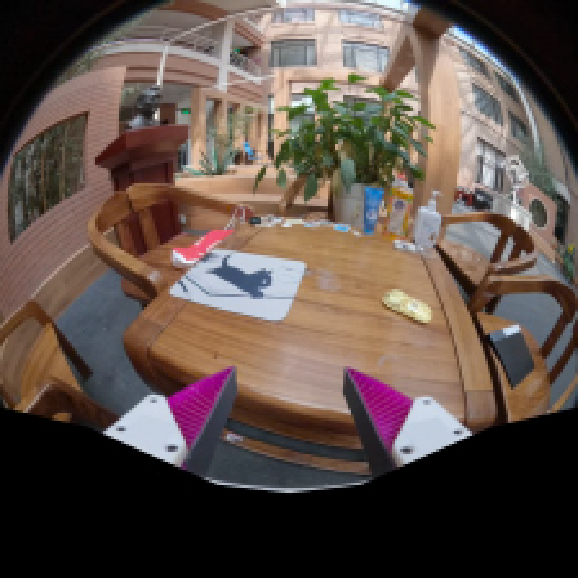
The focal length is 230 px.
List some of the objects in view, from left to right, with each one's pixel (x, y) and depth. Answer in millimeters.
wooden podium: [135, 156], 1035 mm
wooden chair: [143, 215], 917 mm
red and white cloth: [181, 256], 783 mm
white cat placemat: [261, 287], 455 mm
wooden chair: [285, 205], 1073 mm
green potted plant: [344, 145], 923 mm
blue tube: [372, 197], 653 mm
orange bottle: [401, 194], 605 mm
white pump bottle: [427, 220], 621 mm

